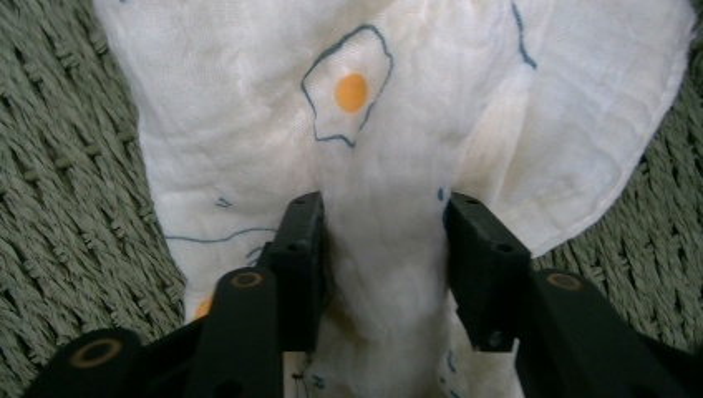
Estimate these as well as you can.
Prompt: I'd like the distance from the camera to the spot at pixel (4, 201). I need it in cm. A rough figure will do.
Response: The camera is 11 centimeters from the spot at pixel (4, 201).

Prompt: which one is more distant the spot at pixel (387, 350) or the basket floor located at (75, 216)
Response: The basket floor located at (75, 216), I'd say.

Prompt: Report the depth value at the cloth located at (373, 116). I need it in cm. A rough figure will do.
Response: The camera is 9 centimeters from the cloth located at (373, 116).

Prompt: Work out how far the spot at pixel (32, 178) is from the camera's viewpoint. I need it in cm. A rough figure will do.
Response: Maybe 11 centimeters.

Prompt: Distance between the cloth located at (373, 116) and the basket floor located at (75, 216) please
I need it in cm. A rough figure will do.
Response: Just about 10 centimeters.

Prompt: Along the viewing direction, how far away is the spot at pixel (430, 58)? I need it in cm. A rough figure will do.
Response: It's roughly 8 centimeters from the lens.

